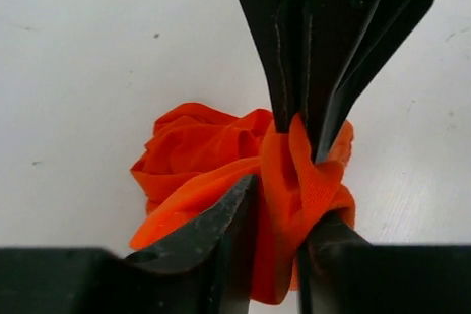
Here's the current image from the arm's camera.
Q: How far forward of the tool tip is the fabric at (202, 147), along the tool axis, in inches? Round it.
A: About 7 inches, forward only.
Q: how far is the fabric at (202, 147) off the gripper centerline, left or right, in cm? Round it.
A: I'd say 9 centimeters left.
